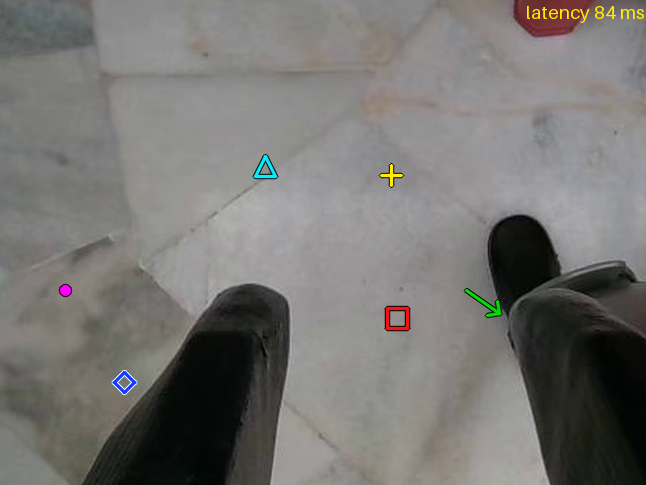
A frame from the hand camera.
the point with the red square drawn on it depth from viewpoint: 654 millimetres
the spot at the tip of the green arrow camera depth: 629 millimetres
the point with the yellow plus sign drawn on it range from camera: 655 millimetres
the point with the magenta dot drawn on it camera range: 760 millimetres
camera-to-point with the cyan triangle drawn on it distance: 688 millimetres
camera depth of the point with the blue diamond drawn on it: 743 millimetres
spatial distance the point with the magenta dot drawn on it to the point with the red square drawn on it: 438 millimetres
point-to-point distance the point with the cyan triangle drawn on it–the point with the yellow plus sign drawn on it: 151 millimetres
